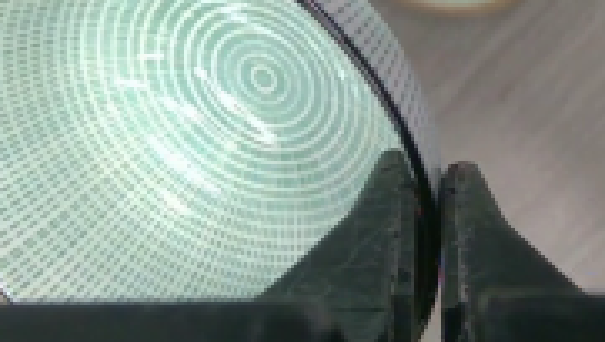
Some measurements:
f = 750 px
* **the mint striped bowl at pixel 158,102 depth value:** 0.182 metres
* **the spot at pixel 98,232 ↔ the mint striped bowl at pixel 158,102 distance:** 0.033 metres
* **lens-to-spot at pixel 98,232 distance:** 0.184 metres
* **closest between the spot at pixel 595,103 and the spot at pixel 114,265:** the spot at pixel 114,265
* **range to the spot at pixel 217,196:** 0.185 metres
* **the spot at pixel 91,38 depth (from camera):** 0.171 metres
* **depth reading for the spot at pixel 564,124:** 0.358 metres
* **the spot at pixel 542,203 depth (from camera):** 0.368 metres
